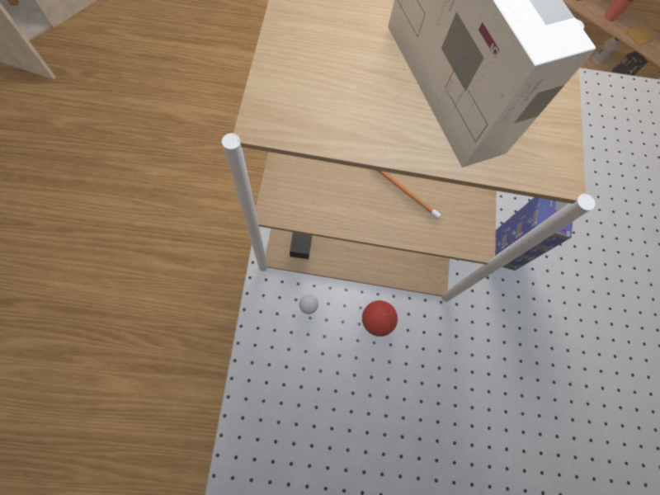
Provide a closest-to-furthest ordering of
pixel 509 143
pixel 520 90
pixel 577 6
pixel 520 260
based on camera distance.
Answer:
pixel 520 90, pixel 509 143, pixel 520 260, pixel 577 6

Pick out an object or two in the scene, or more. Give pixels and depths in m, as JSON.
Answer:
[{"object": "ball", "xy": [308, 304], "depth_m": 0.867}, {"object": "block", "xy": [300, 246], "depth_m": 0.898}, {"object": "pencil", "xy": [410, 194], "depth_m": 0.723}, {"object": "box", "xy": [488, 65], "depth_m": 0.386}]

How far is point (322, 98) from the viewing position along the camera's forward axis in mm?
501

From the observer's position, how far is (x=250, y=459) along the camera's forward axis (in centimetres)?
80.3

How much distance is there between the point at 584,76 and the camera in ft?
3.82

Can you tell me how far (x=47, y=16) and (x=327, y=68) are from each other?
2009 millimetres

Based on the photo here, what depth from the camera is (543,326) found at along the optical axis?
3.045ft

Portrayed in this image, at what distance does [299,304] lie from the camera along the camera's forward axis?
2.878ft

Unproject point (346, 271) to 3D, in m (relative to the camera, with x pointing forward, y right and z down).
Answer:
(0.927, 0.034, 0.052)

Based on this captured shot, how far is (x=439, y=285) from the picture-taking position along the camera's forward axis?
0.93 meters

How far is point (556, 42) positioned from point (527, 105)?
6.1 centimetres

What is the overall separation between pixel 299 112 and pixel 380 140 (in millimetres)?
98

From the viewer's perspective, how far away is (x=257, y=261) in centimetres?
85.9

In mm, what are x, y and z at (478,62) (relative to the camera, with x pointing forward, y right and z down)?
(398, 136, -170)

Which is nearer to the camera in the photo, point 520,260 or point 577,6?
point 520,260

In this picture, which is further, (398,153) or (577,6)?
(577,6)

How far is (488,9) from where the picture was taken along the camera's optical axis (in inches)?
14.29

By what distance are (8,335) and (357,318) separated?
1.33 metres
